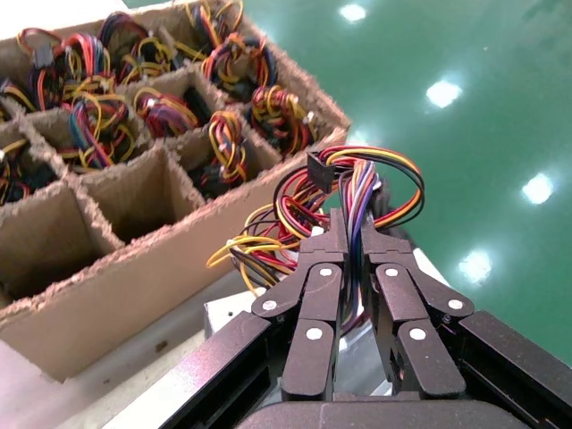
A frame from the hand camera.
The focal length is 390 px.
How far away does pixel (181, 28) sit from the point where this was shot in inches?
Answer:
19.4 inches.
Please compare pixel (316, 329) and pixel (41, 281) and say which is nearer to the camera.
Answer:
Pixel (316, 329).
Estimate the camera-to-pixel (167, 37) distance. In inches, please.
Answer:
18.9 inches.
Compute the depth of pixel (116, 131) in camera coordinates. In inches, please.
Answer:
17.5 inches.
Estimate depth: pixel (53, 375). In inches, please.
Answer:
14.5 inches.
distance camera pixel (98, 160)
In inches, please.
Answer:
15.2 inches.
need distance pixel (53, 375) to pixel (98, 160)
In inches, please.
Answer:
7.9 inches.
